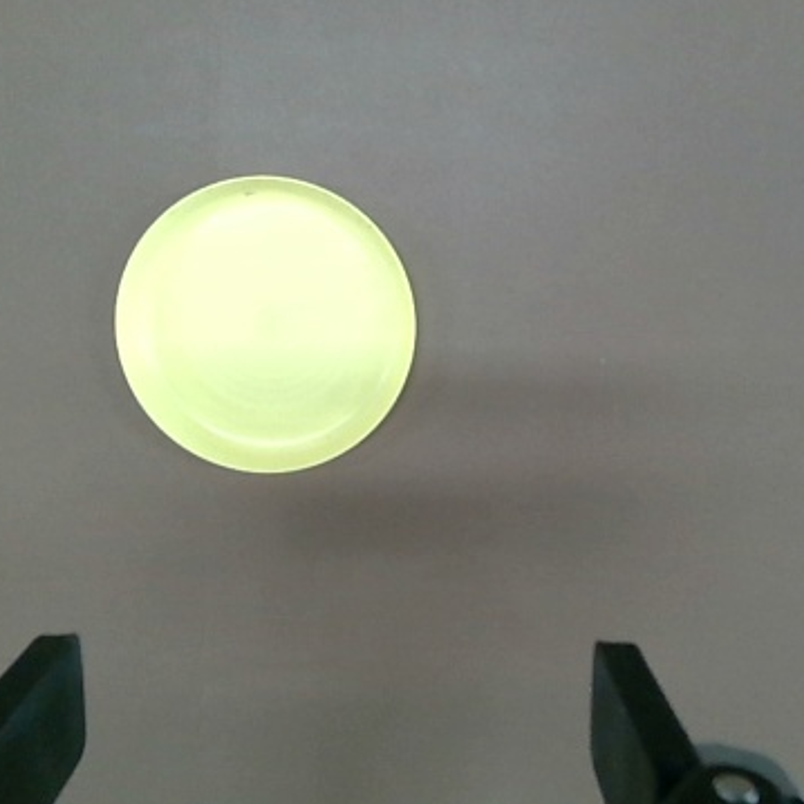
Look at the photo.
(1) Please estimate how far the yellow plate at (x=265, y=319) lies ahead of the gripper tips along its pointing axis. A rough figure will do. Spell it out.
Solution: sixteen inches
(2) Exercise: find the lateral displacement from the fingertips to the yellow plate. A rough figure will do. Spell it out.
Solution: left: three inches
